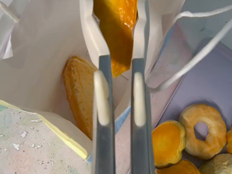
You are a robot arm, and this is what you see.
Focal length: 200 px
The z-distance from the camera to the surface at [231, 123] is 43.7 centimetres.
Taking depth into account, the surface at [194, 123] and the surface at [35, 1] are 35.4 centimetres apart.
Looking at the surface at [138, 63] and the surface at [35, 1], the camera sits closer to the surface at [138, 63].
